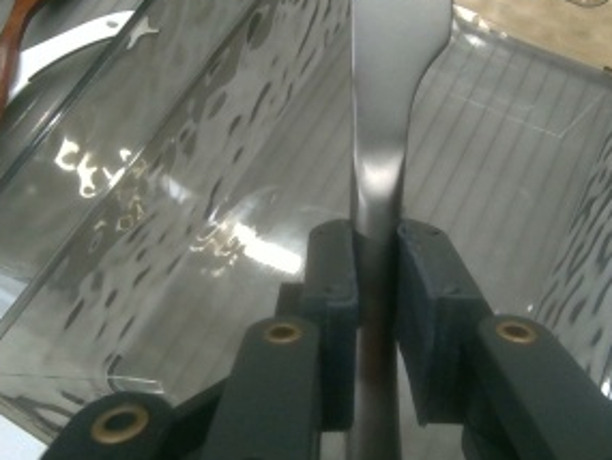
Q1. At which pixel can you see the table knife, and how far away, in centimetres?
A1. (391, 106), 8.3 centimetres

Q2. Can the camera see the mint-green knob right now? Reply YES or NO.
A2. NO

Q3. Now determine: point (436, 203) or point (363, 67), which is farther from the camera? Answer in a sentence.
A3. That would be point (436, 203).

Q4. distance point (39, 372) and point (166, 310)
Answer in a sentence.
A4. That's roughly 6.2 centimetres.

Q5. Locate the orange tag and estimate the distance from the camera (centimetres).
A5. This photo doesn't show any orange tag.

